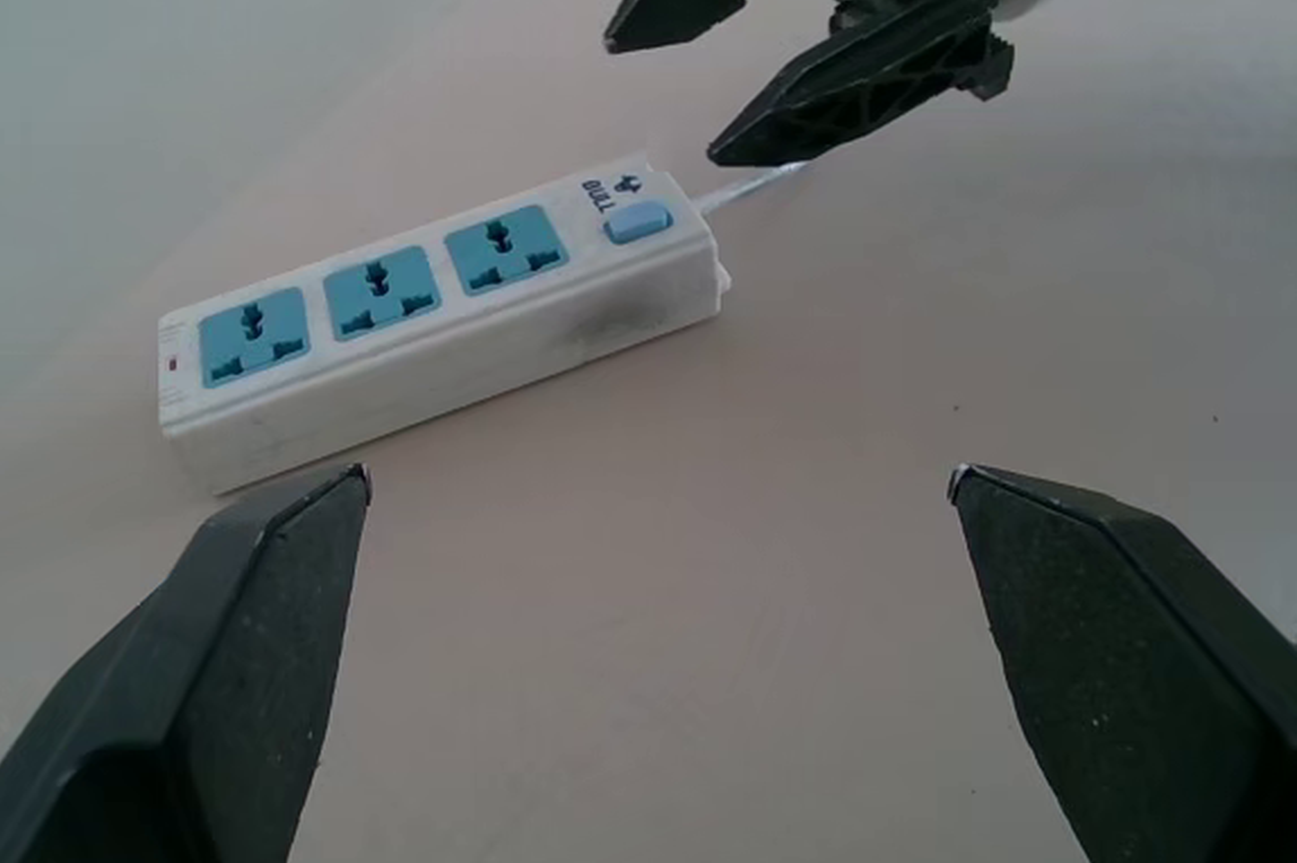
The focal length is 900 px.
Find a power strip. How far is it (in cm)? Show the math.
Location: (310, 362)
Edges: (162, 414), (706, 224)
Size in pixels = √((706 − 162)² + (414 − 224)²) = 576 px
True size ≈ 17.3 cm
Distance from the camera = focal length × true size ÷ size in pixels = 900 × 17.3 ÷ 576 = 27.0 cm
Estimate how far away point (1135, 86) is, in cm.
33.2
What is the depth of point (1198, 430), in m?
0.236
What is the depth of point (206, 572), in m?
0.071
